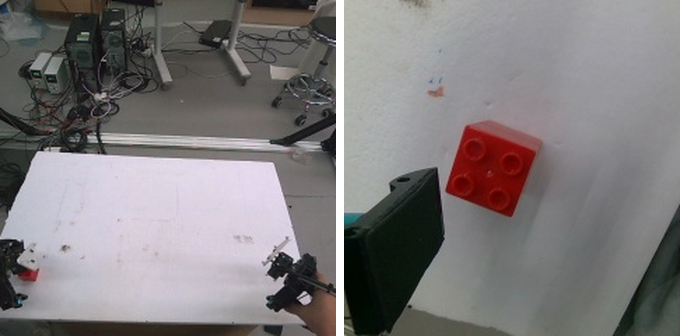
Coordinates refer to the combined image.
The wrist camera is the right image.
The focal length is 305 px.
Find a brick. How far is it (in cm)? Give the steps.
Pixel: (492, 168)
Endpoints: (458, 152), (527, 179)
Apparent size = √((527 - 458)² + (179 - 152)²) = 74 px
Real size ≈ 3.1 cm
Depth = focal length · real size / apparent size = 305 · 3.1 / 74 = 12.8 cm
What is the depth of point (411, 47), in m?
0.157
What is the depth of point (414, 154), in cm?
16.7
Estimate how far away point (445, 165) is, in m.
0.166
